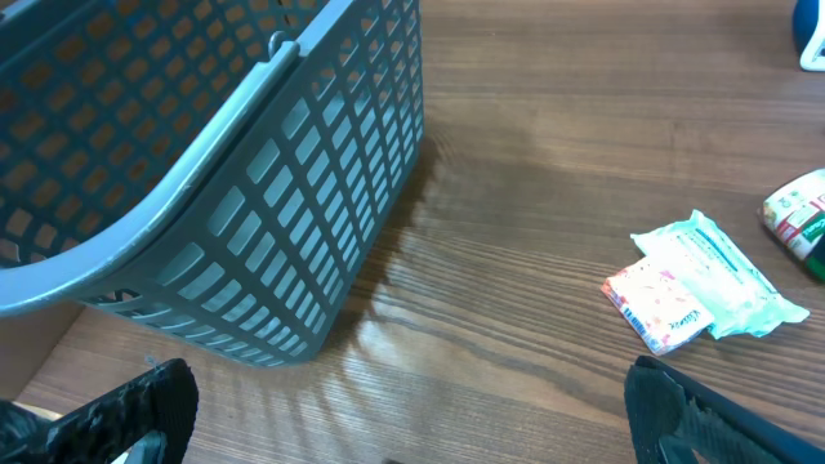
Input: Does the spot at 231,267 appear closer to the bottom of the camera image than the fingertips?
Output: No.
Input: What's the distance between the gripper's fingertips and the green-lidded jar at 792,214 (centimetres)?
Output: Something like 42.3 cm.
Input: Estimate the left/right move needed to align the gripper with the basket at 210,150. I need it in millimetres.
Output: About 87 mm to the left, I think.
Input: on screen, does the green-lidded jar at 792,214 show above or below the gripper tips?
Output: In the shot, the green-lidded jar at 792,214 is above the gripper tips.
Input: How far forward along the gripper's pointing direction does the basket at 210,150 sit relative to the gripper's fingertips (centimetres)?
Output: 10.5 cm more.
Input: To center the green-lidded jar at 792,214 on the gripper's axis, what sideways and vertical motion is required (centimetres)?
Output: You'd move 32.7 cm to the right and 7.1 cm down.
